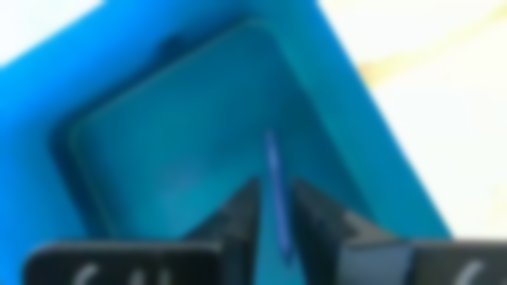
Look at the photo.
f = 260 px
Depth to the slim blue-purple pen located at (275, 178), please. 169 mm
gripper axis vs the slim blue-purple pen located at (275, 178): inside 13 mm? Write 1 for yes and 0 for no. 0
